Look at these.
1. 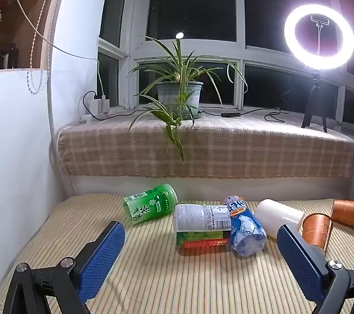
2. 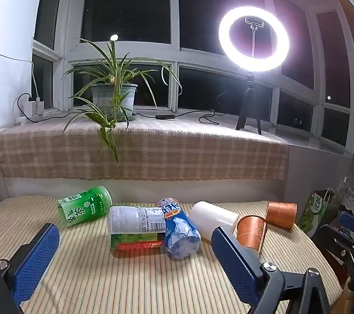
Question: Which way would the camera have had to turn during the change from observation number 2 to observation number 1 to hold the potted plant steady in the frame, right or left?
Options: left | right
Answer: right

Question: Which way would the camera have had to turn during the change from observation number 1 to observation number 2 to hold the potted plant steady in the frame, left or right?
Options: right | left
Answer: left

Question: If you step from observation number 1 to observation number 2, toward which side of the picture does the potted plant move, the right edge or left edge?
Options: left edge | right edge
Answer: left edge

